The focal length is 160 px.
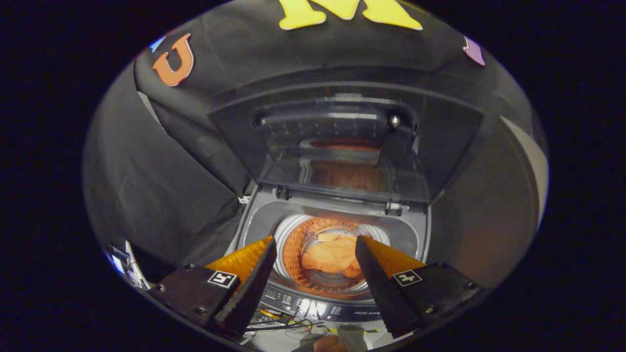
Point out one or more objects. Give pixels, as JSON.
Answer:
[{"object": "washing machine", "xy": [415, 229]}, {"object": "control panel", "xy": [313, 307]}, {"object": "lid", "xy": [342, 146]}, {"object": "clothes", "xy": [330, 256]}, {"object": "drum", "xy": [293, 249]}]

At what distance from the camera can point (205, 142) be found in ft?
2.23

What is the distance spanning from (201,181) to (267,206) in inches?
31.24

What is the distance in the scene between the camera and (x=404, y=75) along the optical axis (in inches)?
11.42

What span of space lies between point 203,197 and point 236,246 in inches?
32.46

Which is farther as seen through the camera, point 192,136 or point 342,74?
point 192,136

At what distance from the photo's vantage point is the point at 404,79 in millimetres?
301

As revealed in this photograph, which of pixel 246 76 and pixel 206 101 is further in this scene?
pixel 206 101

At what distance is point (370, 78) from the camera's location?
0.33m

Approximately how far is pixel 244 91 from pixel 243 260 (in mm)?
553

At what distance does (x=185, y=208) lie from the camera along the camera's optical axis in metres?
0.72

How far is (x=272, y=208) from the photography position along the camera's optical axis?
324 millimetres

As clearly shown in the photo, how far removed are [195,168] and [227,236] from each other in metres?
0.69

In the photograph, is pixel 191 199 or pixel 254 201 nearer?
pixel 254 201

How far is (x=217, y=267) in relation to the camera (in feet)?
0.25

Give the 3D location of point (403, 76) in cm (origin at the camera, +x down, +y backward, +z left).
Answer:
(-32.3, -29.4, -24.0)

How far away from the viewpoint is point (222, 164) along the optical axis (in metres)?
0.85

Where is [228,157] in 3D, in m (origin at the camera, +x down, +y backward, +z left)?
(-0.137, -0.820, 0.530)
